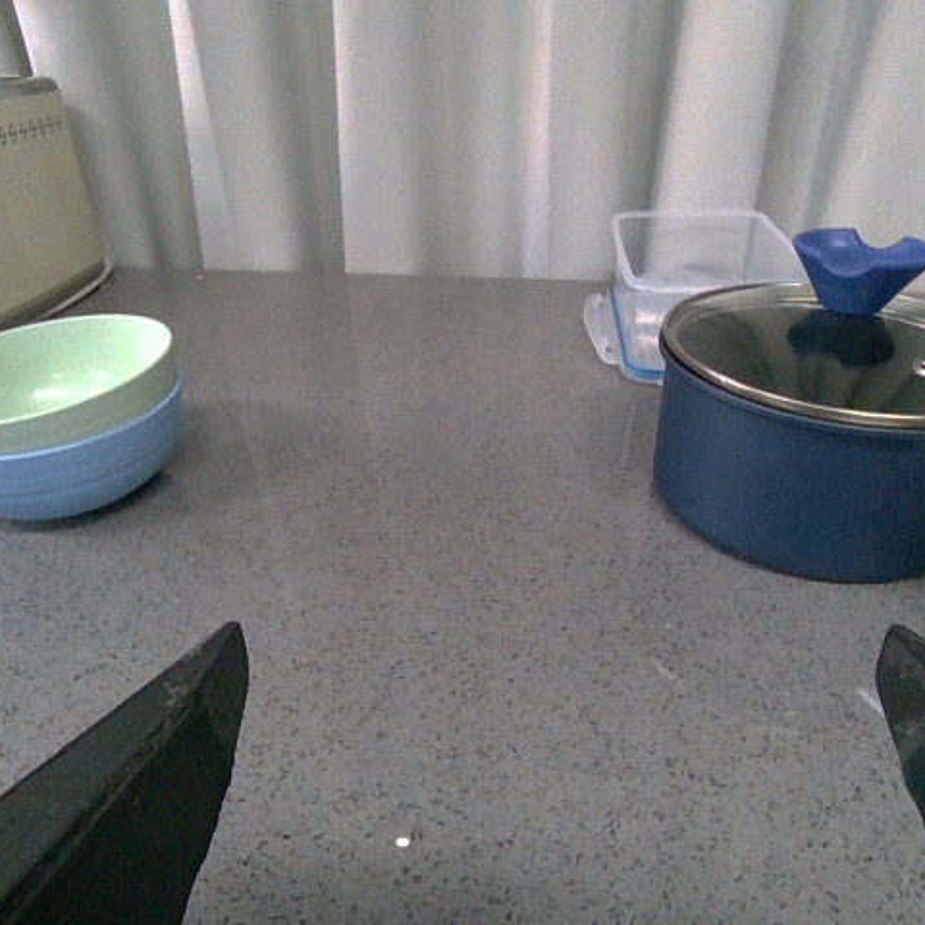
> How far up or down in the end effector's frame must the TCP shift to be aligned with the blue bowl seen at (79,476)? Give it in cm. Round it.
Down 11 cm
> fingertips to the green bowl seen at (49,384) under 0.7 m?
Yep
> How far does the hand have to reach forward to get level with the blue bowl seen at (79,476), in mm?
233 mm
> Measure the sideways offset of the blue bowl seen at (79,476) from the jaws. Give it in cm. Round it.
Left 20 cm
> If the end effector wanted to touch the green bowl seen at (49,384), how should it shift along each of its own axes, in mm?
Left 262 mm, down 108 mm, forward 331 mm
